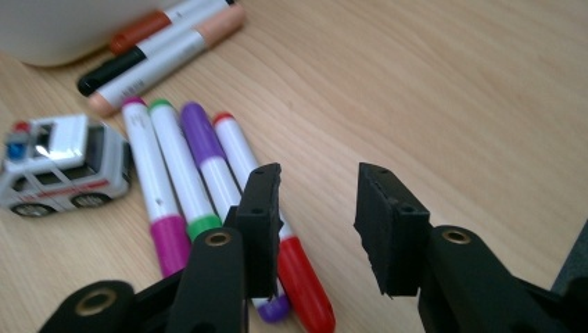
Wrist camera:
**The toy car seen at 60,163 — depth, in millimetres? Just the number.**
138

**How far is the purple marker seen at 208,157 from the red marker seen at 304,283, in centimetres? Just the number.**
8.5

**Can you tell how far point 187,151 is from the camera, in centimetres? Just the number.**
17.3

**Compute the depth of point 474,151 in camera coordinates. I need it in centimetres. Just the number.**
19.8

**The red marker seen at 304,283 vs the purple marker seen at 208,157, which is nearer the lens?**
red marker

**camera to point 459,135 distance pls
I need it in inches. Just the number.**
8.0

